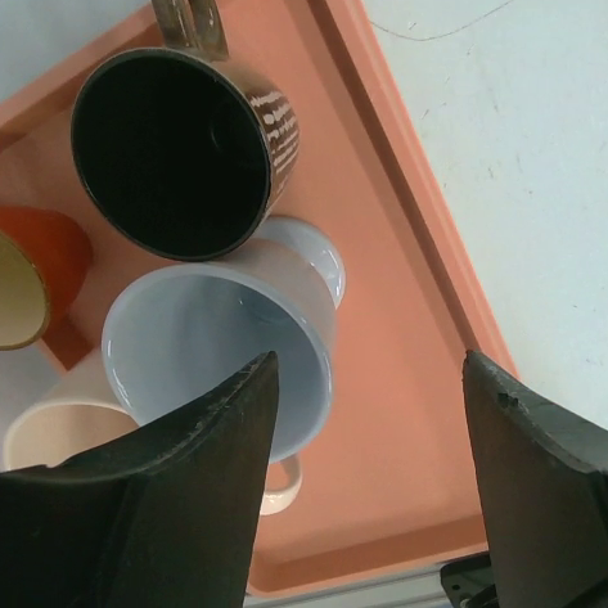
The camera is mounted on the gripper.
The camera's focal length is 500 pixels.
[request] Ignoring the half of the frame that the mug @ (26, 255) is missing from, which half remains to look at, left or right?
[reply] left
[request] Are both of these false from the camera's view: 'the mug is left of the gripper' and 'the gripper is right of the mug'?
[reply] no
